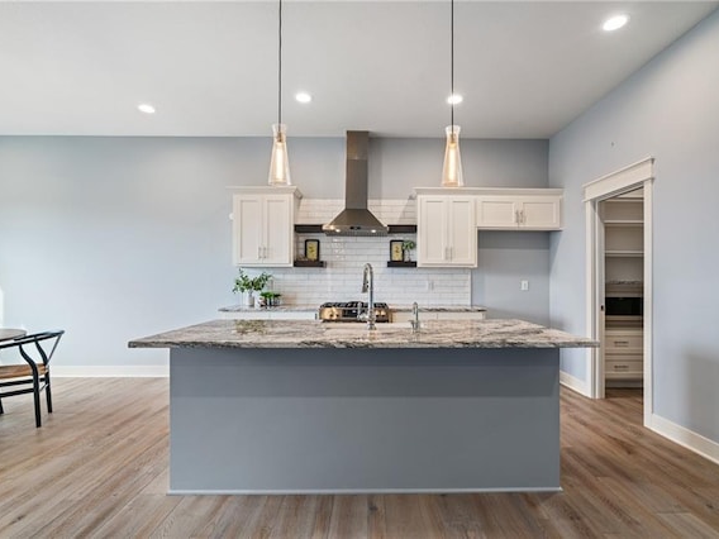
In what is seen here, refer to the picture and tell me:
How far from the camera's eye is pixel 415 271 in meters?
4.85

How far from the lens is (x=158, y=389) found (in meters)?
4.36

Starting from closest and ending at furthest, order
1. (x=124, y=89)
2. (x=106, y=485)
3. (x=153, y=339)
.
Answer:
1. (x=153, y=339)
2. (x=106, y=485)
3. (x=124, y=89)

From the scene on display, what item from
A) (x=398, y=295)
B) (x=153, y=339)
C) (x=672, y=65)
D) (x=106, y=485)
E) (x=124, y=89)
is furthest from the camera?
(x=398, y=295)

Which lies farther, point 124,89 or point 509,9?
point 124,89

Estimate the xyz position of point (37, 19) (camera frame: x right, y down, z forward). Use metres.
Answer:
(-2.24, -1.75, 2.81)

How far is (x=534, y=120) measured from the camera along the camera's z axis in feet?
14.0

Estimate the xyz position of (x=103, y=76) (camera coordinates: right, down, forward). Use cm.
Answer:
(-226, -171, 354)

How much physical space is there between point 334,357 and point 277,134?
135 cm

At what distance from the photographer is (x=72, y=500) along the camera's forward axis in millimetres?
2205

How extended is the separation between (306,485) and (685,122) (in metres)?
3.54

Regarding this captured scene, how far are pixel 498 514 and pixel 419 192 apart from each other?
3354 mm

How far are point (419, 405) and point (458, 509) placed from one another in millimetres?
547

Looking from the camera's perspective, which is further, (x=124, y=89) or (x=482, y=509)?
(x=124, y=89)

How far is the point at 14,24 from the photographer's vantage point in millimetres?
2870

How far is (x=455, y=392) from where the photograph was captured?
2164 millimetres

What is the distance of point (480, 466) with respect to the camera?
216cm

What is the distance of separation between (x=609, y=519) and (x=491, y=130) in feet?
13.1

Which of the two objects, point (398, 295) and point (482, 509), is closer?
point (482, 509)

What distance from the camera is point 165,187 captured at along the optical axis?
4977 mm

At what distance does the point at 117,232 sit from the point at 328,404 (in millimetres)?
4184

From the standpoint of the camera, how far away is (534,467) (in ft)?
7.06

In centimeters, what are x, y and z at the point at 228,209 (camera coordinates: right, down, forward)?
(-164, -76, 494)
